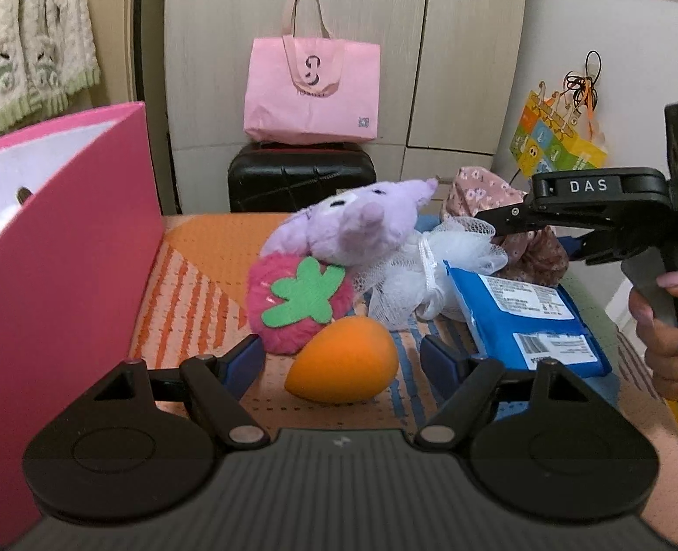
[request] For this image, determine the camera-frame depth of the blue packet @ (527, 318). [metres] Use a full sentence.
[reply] In this image, the depth of the blue packet @ (527, 318) is roughly 0.163 metres.
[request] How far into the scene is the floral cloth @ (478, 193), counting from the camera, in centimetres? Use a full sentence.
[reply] The z-distance from the camera to the floral cloth @ (478, 193) is 19.6 centimetres.
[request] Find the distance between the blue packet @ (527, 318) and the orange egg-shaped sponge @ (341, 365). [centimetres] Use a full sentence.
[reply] Measured point to point, the blue packet @ (527, 318) and the orange egg-shaped sponge @ (341, 365) are 11.0 centimetres apart.
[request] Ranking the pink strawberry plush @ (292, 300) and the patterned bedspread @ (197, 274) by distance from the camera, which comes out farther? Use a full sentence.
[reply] Of the pair the pink strawberry plush @ (292, 300) and the patterned bedspread @ (197, 274), the one farther out is the patterned bedspread.
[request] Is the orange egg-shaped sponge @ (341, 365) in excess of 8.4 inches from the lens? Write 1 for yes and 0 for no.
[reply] 0
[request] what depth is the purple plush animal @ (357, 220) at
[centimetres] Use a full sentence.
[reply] The purple plush animal @ (357, 220) appears at a camera distance of 15.6 centimetres.
